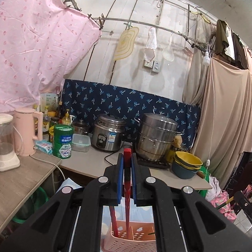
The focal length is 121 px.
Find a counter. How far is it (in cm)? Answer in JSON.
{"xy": [88, 164], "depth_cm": 67.1}
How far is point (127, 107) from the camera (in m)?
1.108
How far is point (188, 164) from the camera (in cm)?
70.0
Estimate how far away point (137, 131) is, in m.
1.177
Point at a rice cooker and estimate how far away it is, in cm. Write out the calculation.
Pixel: (108, 132)
Edge pixels: (93, 129), (121, 136)
Apparent size = √((121 - 93)² + (136 - 129)²) = 29 px
Actual size ≈ 22.1 cm
Depth = focal length × actual size / apparent size = 121 × 22.1 / 29 = 92.2 cm
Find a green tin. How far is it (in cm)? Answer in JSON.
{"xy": [62, 141], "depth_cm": 60.2}
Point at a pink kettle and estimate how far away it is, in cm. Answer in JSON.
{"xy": [26, 132], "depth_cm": 44.4}
